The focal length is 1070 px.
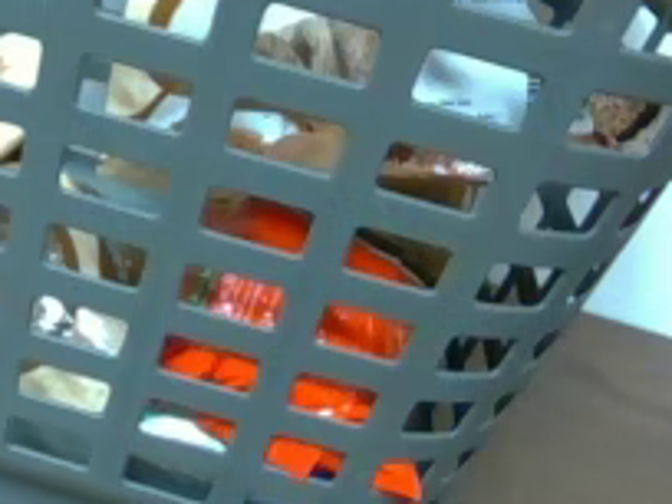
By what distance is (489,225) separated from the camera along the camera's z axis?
264 mm

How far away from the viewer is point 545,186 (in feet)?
0.859

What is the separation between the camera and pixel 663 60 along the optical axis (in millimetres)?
247

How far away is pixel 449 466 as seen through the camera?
1.052ft

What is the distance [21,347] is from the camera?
28.5 centimetres

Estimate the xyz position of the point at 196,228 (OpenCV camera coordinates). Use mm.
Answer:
(-35, -6, 263)

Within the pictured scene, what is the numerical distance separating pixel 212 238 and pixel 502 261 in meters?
0.069

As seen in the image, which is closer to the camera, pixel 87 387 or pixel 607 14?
pixel 607 14

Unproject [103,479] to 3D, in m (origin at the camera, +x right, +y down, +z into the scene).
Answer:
(-0.069, 0.068, 0.310)

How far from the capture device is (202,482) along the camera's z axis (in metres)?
0.319

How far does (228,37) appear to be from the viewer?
0.239 metres

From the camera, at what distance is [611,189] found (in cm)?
26.4

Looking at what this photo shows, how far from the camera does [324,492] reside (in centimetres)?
30.7

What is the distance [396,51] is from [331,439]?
0.109 meters

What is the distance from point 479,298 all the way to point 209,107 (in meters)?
0.086

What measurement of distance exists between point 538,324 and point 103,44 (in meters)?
0.132

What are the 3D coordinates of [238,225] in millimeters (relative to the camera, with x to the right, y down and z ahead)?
(-25, -7, 274)

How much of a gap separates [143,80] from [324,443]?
0.357ft

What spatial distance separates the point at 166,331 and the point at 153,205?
0.114 feet
